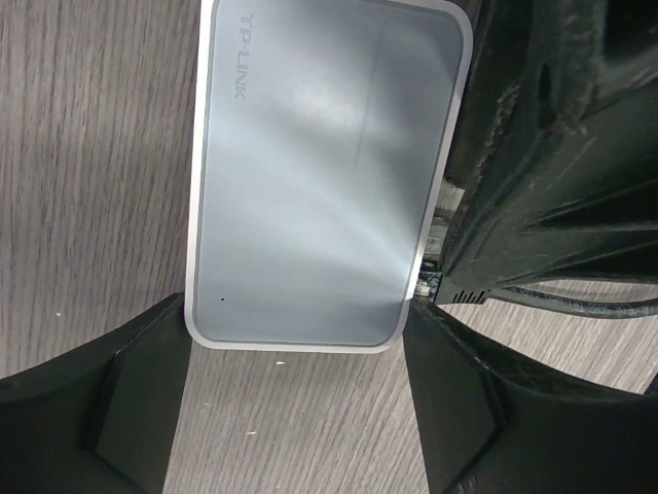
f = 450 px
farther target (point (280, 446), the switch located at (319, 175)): point (280, 446)
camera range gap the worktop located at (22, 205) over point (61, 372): 1.9 inches
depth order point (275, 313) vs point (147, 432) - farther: point (275, 313)
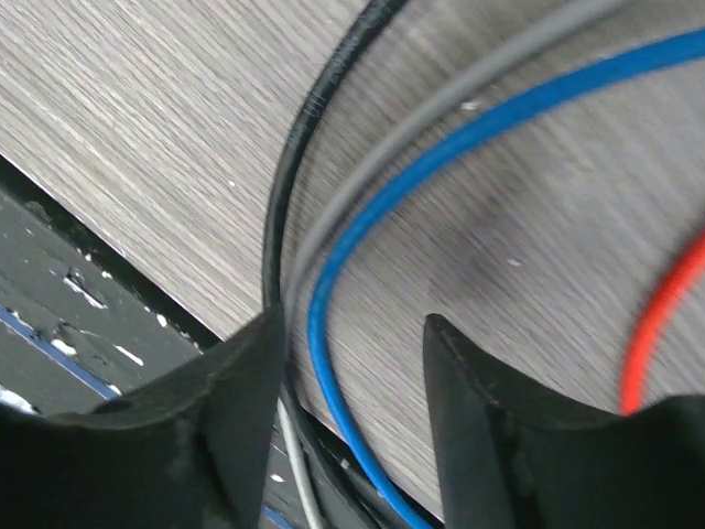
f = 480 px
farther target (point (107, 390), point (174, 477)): point (107, 390)
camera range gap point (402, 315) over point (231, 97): 0.9 inches
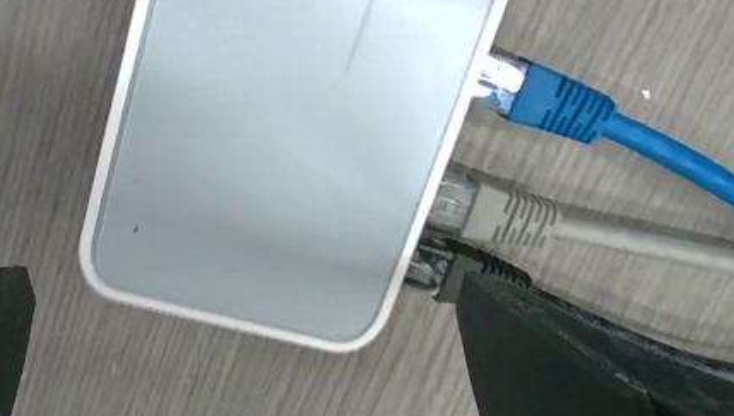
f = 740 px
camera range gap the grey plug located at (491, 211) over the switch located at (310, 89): 1.0 inches
